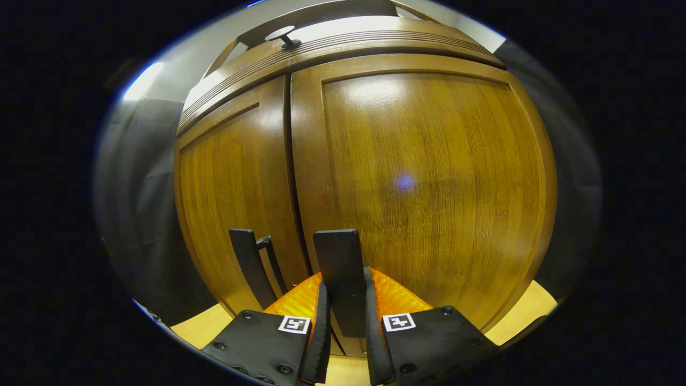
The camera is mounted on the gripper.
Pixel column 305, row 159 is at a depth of 140 mm.
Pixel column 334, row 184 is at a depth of 138 mm.
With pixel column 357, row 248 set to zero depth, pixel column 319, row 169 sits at 33 mm.
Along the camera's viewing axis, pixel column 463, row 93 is 95 mm out.
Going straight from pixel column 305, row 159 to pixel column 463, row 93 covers 161 mm.
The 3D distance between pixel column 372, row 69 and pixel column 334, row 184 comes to 126 mm.
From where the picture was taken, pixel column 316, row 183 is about 140 mm away.
